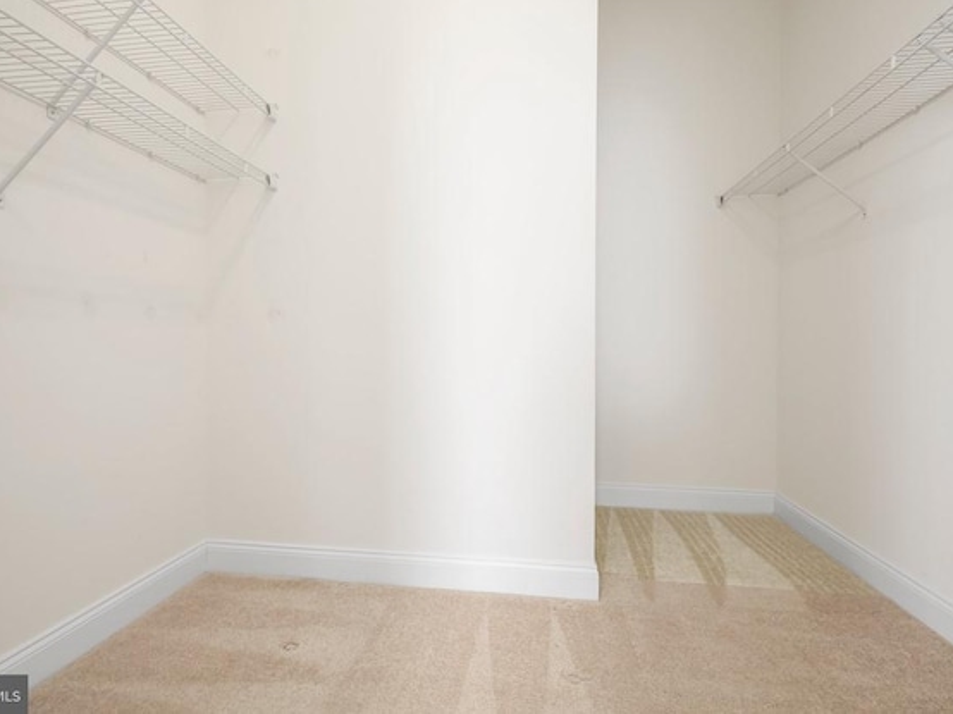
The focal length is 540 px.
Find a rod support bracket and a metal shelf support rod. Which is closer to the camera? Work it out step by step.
Rod support bracket: at (826, 179), depth ≈ 194.2 cm
Metal shelf support rod: at (42, 143), depth ≈ 128.2 cm
Comparison: 128.2 < 194.2
Answer: metal shelf support rod
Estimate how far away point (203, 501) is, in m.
1.96
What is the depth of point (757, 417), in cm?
252.6
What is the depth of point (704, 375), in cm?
255.7
